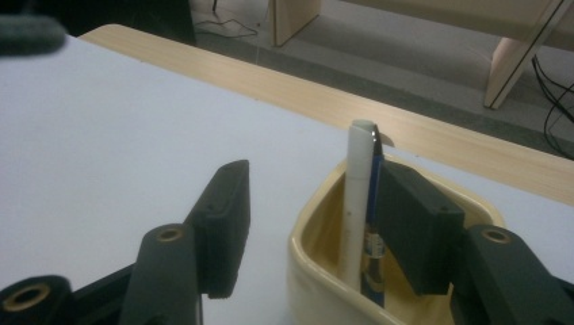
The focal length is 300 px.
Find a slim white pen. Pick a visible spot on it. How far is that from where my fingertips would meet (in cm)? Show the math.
Where the fingertips would meet: at (309, 179), depth ≈ 11.2 cm
Slim white pen: at (359, 149), depth ≈ 14.0 cm
Forward = object depth - fingertip depth = 14.0 - 11.2 = 2.8 cm
Right of the fingertips ≈ 2.6 cm
Down from the fingertips ≈ -1.3 cm
Straight-line distance = √(forward² + right² + down²) = √(2.8² + 2.6² + (-1.3)²) = 4.0 cm
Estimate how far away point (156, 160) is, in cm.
30.7
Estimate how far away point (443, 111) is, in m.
1.40
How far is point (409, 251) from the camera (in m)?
0.08
